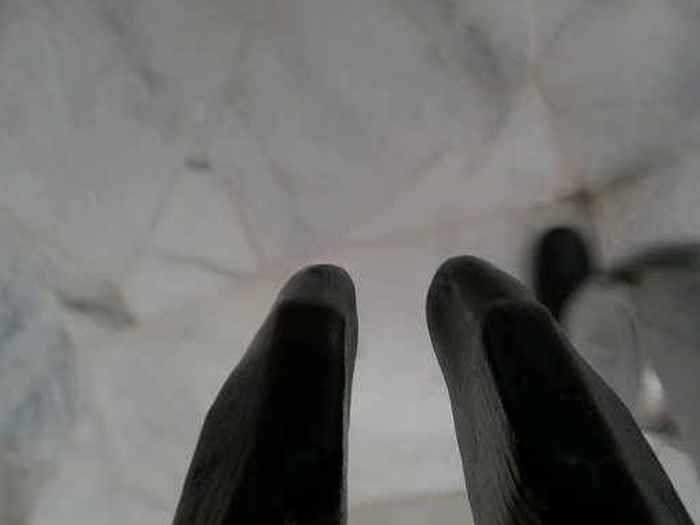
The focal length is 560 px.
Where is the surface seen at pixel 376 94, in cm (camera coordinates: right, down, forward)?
(3.1, -19.7, 64.9)

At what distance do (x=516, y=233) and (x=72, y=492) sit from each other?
71.5cm

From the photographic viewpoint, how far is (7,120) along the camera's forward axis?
2.615 ft

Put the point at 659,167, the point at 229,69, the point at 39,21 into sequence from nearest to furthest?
the point at 659,167
the point at 229,69
the point at 39,21

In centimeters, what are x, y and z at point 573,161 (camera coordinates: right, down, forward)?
(25.0, -11.3, 61.9)

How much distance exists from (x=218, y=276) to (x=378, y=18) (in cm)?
36.8

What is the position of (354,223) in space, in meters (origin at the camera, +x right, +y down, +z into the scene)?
(0.006, -0.047, 0.671)

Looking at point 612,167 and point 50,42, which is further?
point 50,42

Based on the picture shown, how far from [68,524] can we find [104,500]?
7.5cm

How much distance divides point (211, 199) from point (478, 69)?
0.358 m

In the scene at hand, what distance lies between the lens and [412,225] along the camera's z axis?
0.658 metres

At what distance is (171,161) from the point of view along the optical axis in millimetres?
719

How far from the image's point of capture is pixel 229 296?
71.5 centimetres

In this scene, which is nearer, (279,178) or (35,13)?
(279,178)

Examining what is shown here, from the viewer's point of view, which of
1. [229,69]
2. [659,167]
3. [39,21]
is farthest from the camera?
[39,21]

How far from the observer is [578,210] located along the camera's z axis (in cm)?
62.4

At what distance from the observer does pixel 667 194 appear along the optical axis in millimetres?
605

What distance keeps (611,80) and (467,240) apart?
0.234m

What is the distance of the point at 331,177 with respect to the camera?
0.670m

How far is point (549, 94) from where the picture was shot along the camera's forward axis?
615mm

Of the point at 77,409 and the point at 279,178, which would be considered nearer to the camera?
the point at 279,178

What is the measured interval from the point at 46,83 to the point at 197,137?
26.6cm

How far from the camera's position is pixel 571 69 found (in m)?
0.608
